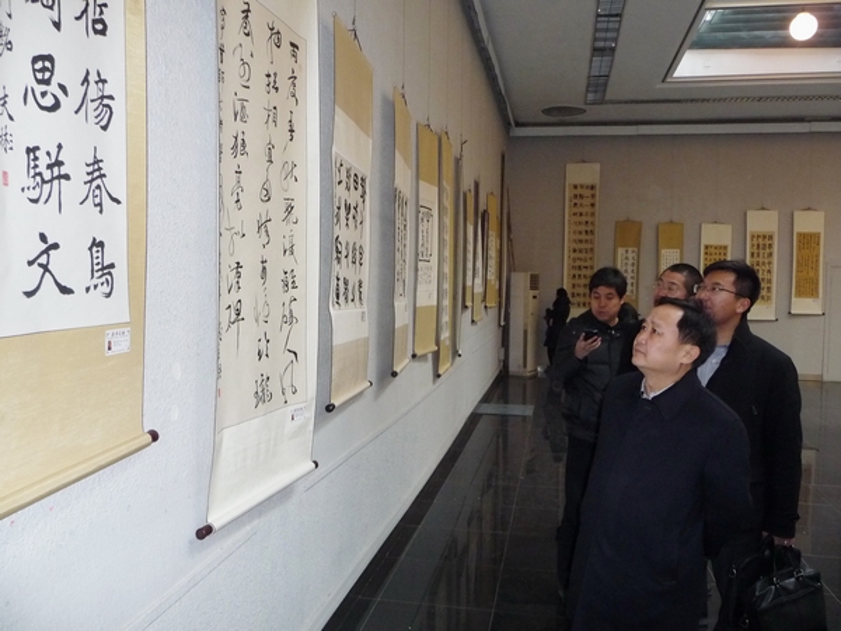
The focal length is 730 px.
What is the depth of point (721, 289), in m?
2.478
